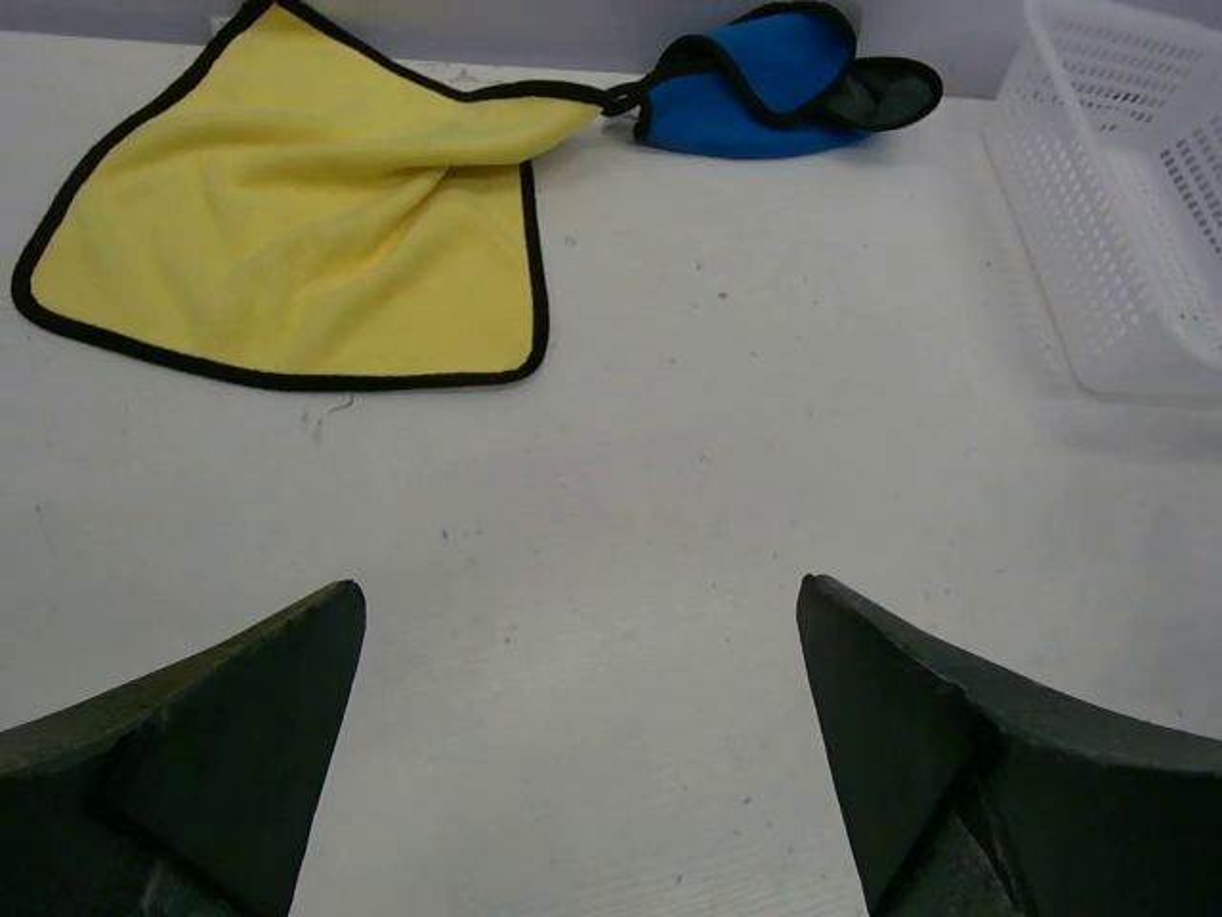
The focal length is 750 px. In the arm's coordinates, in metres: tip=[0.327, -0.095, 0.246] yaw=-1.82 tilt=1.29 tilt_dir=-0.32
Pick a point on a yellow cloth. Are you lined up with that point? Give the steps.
Yellow cloth: at (312, 218)
Going straight down, the gripper lands at: (481, 719)
Offset right in the image ≈ -0.121 m
Offset up in the image ≈ 0.272 m
Image right, in the arm's axes = (cos(yaw), sin(yaw)) = (cos(-1.82), sin(-1.82)) = (-0.247, -0.969)
Image up, in the arm's axes = (-sin(yaw), cos(yaw)) = (0.969, -0.247)
Move = offset right * image right + offset up * image up = -0.121 * (-0.247, -0.969) + 0.272 * (0.969, -0.247) = (0.293, 0.050) m
New position = tip + move = (0.327, -0.095) + (0.293, 0.050) = (0.620, -0.045) m
Length of the move = sqrt(0.293^2 + 0.050^2) = 0.297 m
Lined up (within 0.02 m)? 0.297 >= 0.02, so no
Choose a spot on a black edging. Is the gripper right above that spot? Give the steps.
Black edging: at (48, 319)
Going straight down, the gripper lands at: (481, 719)
Offset right in the image ≈ -0.231 m
Offset up in the image ≈ 0.183 m
Image right, in the arm's axes = (cos(yaw), sin(yaw)) = (cos(-1.82), sin(-1.82)) = (-0.247, -0.969)
Image up, in the arm's axes = (-sin(yaw), cos(yaw)) = (0.969, -0.247)
Move = offset right * image right + offset up * image up = -0.231 * (-0.247, -0.969) + 0.183 * (0.969, -0.247) = (0.234, 0.179) m
New position = tip + move = (0.327, -0.095) + (0.234, 0.179) = (0.561, 0.084) m
Length of the move = sqrt(0.234^2 + 0.179^2) = 0.295 m
Lined up (within 0.02 m)? 0.295 >= 0.02, so no
